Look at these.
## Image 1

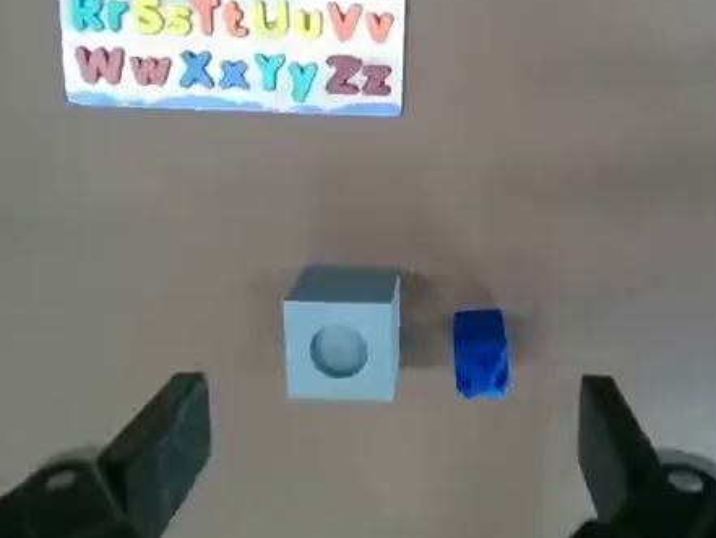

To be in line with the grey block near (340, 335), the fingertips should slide 7.5 centimetres to the left.
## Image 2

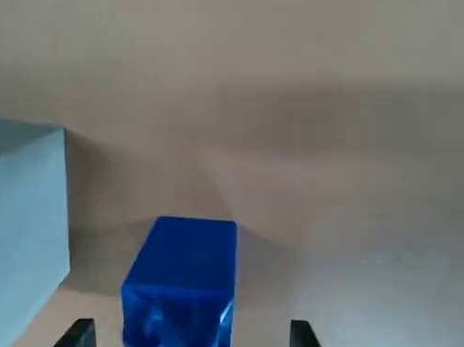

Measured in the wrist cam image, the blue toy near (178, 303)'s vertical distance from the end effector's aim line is 1.8 centimetres up.
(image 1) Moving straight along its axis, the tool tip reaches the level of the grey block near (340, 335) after 36.4 centimetres.
